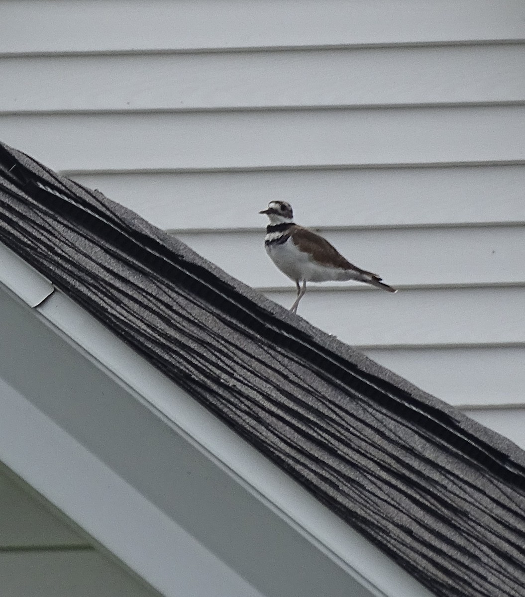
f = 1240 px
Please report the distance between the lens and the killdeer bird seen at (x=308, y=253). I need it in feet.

5.9

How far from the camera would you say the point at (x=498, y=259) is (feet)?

6.4

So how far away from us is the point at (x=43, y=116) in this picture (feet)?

6.4

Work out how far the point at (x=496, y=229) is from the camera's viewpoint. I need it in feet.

6.4

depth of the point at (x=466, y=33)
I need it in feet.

6.4

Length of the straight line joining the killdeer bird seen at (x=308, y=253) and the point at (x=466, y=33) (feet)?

1.5

